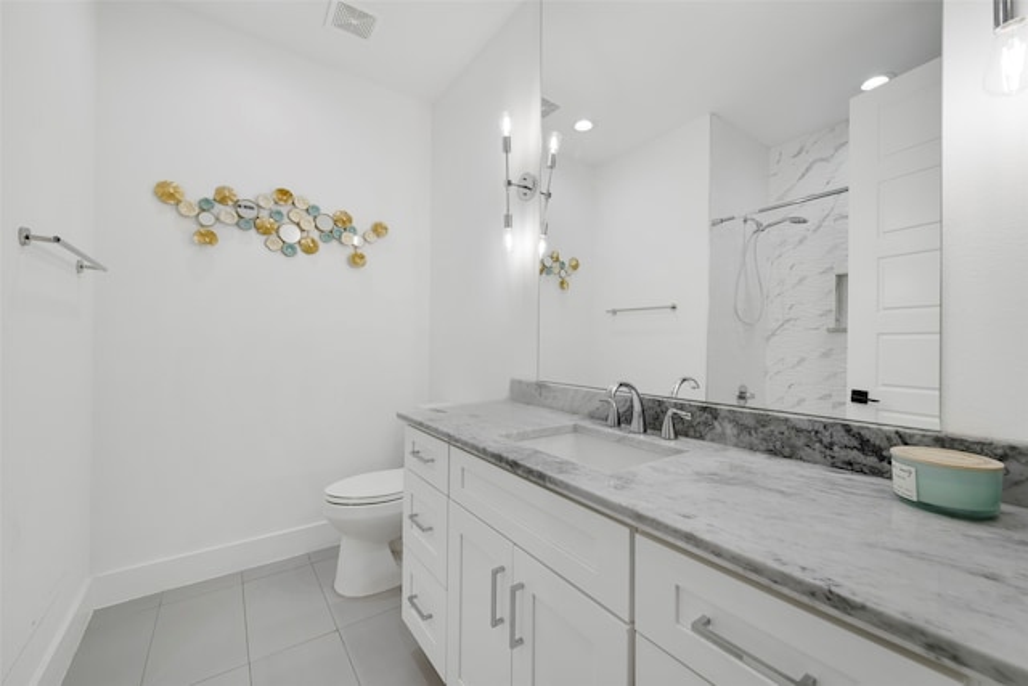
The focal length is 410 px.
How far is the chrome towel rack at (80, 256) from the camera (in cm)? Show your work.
Endpoints: (18, 229), (106, 271)
True size: about 26.8 cm
Apparent size = sqrt((106 - 18)^2 + (271 - 229)^2) = 98 px
Distance = focal length * true size / apparent size = 410 * 26.8 / 98 = 112.1 cm
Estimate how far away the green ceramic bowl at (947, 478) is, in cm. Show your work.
Endpoints: (891, 474), (1003, 490)
True size: about 17.4 cm
Apparent size = sqrt((1003 - 891)^2 + (490 - 474)^2) = 113 px
Distance = focal length * true size / apparent size = 410 * 17.4 / 113 = 63.1 cm
